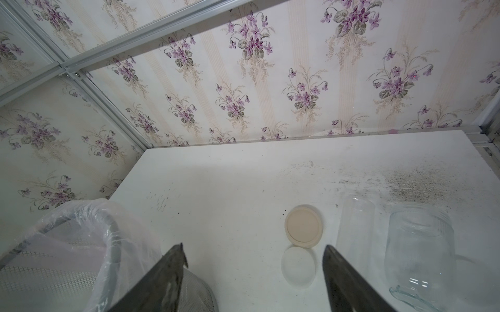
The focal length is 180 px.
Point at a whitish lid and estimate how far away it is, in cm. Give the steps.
Location: (298, 264)
Edges: (281, 267), (315, 267)
Size in pixels = 315 - 281 = 34 px
Real size ~ 6.6 cm
Depth = focal length * real size / size in pixels = 180 * 6.6 / 34 = 34.9 cm
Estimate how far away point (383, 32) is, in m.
0.387
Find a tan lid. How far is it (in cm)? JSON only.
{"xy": [303, 226], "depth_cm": 39.5}
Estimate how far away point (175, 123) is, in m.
0.725
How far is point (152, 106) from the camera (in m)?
0.688
